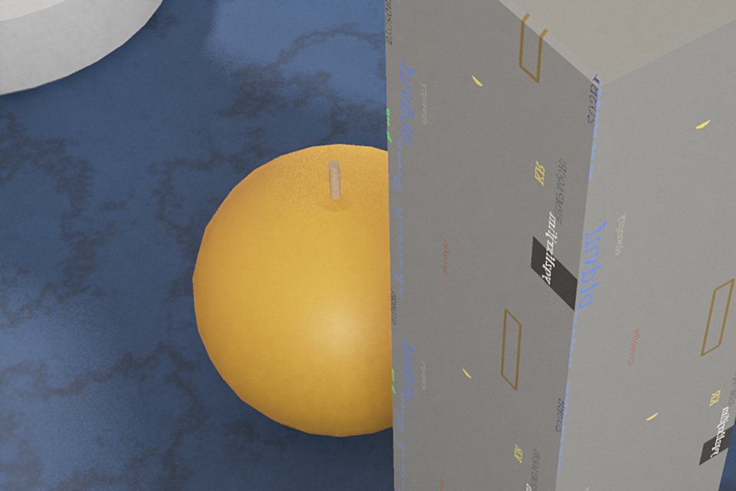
How much more depth does the surface at (x=318, y=302) have than the surface at (x=478, y=118)? No need to be exact. Reply in plain English.

Along the viewing axis, the surface at (x=318, y=302) lies beyond the surface at (x=478, y=118) by 149 millimetres.

quick q: the surface at (x=506, y=162) under 100 millimetres from the cam?

no

What depth does the camera see the surface at (x=184, y=288) at? No need to be exact. Reply in plain English.

By my estimate, the surface at (x=184, y=288) is 452 millimetres from the camera.

distance camera the surface at (x=386, y=381)
No need to be exact. Reply in plain English.

The camera is separated from the surface at (x=386, y=381) by 380 millimetres.

Tell me which of the surface at (x=348, y=304) and the surface at (x=517, y=237) is more distant from the lens. Reply in plain English.

Between the surface at (x=517, y=237) and the surface at (x=348, y=304), the one that lies farther from the camera is the surface at (x=348, y=304).

